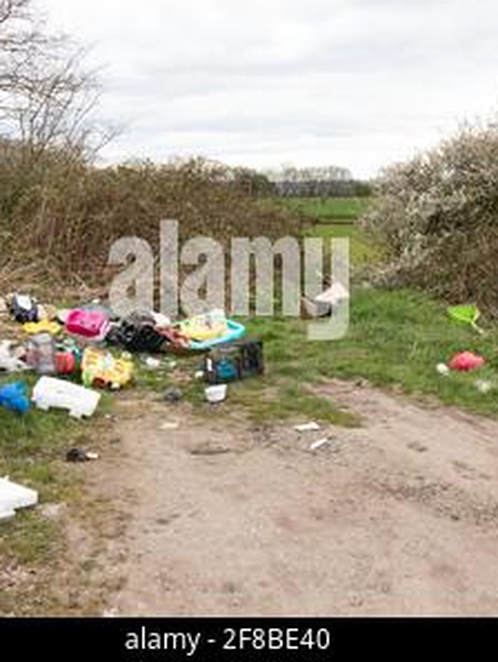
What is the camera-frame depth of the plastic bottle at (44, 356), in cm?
649.6
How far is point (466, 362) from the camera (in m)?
6.770
